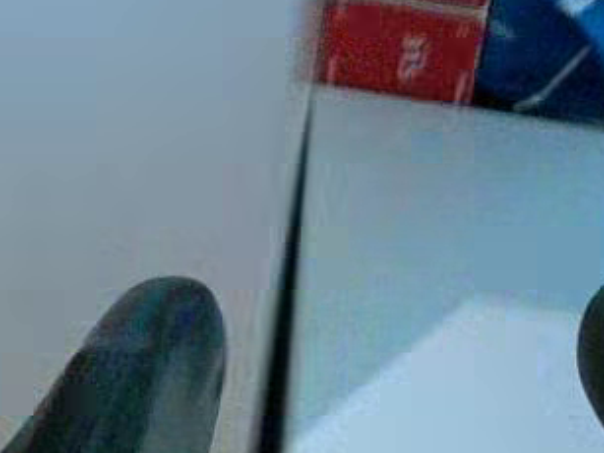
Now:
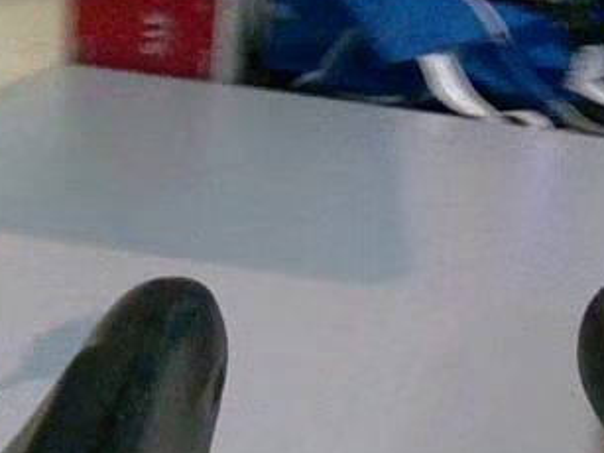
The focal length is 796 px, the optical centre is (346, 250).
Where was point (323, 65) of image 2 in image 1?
[549, 88]
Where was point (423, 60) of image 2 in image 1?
out of view
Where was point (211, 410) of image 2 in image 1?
on the gripper
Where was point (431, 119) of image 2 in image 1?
out of view
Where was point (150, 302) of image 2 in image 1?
on the gripper
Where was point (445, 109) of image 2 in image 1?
out of view
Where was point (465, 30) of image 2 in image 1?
out of view
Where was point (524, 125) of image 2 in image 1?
out of view
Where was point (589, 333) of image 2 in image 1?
on the gripper
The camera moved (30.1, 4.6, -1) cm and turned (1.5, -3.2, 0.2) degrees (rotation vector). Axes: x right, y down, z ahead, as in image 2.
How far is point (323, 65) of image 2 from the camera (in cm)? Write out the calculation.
Same point in image 1: (549, 88)
Lens distortion: small
Corrected for the turn = (549, 88) rotated by (-1.5, 3.2, -0.2) degrees = (595, 106)
Disparity in x = 595 − 323 = 272 px
Pixels from centre = 595 − 346 = 249 px
Depth = (focal length × move right − pixels from centre × move ahead) / disparity = (796 × 30.1 − 249 × (-1)) / 272 = (23959.6 − (-249)) / 272 = 24208.6 / 272 = 89.0 cm
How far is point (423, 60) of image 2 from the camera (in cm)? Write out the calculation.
Same point in image 1: out of view, so can't triangulate
Depth by eye ≈ 86.0 cm
